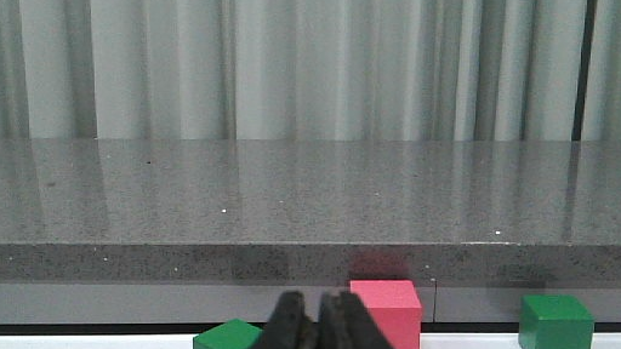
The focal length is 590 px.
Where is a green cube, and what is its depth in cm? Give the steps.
Position in the image: (556, 324)
Edge pixels: (519, 332), (592, 332)
Apparent size = 592 - 519 = 73 px
True size ~ 6.3 cm
Distance from the camera = focal length * true size / apparent size = 590 * 6.3 / 73 = 50.9 cm
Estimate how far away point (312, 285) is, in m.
0.58
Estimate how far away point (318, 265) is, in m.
0.57
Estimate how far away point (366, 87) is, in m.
1.20
